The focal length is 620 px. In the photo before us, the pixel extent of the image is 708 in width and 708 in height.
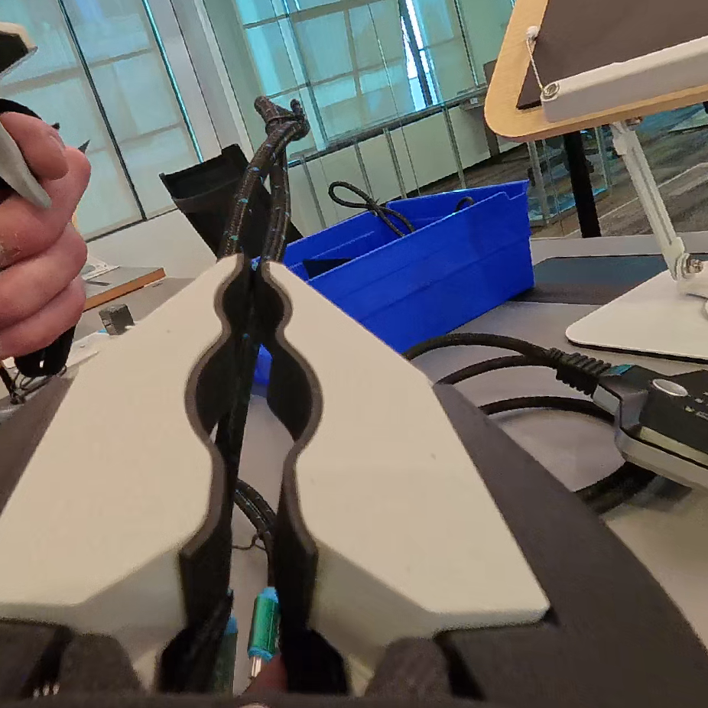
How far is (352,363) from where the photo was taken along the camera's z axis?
0.330ft

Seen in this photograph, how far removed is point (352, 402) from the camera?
93 millimetres

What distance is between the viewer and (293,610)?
10.79 inches

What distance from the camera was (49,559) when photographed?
0.07 metres

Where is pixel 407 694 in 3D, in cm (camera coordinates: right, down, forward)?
(0.4, 3.1, 5.9)

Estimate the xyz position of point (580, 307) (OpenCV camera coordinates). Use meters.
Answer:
(0.182, -0.042, 0.557)

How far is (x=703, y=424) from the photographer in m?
0.29

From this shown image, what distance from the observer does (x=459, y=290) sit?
0.58 metres

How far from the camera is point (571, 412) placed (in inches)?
15.83

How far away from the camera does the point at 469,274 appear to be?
1.908 feet

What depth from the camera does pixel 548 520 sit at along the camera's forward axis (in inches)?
3.14
